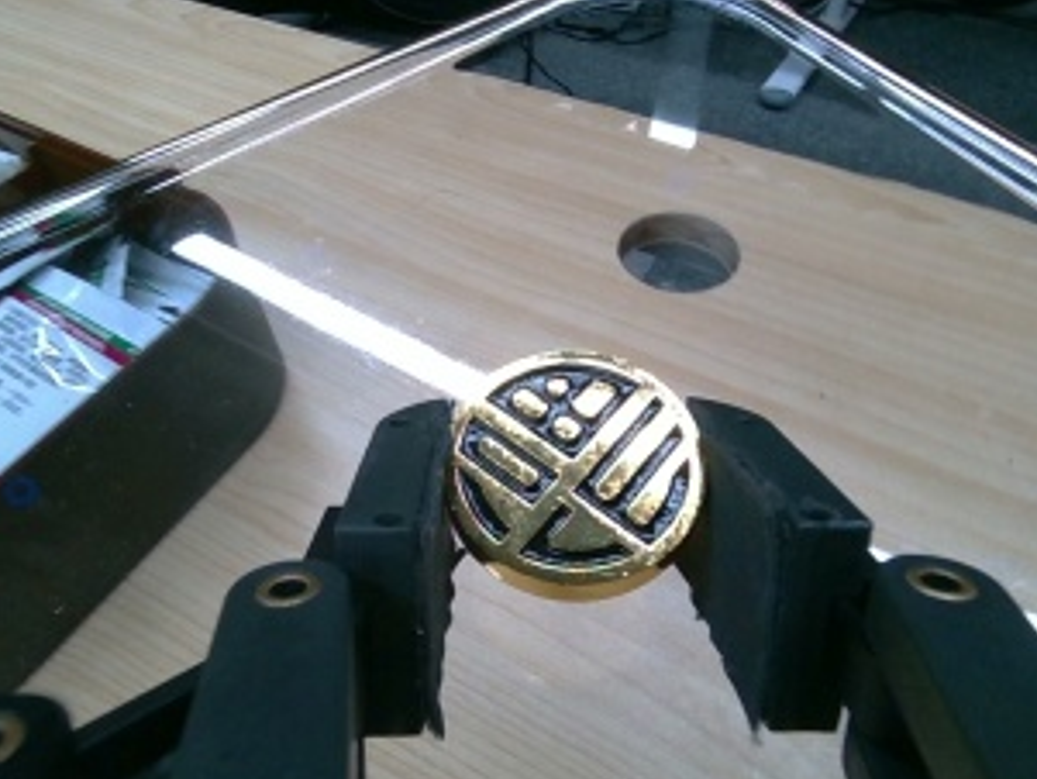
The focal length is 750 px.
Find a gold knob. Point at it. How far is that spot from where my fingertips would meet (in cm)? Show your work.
Where the fingertips would meet: pixel (561, 446), depth: about 11.2 cm
Gold knob: pixel (577, 480), depth: about 9.2 cm
Ahead = object depth - fingertip depth = 9.2 - 11.2 = -2.0 cm
Right of the fingertips: about 0.0 cm
Down from the fingertips: about 0.3 cm
Distance = sqrt(ahead^2 + right^2 + down^2) = sqrt((-2.0)^2 + 0.0^2 + 0.3^2) = 2.0 cm
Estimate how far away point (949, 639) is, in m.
0.06
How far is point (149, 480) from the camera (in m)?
0.22
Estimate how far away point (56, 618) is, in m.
0.21
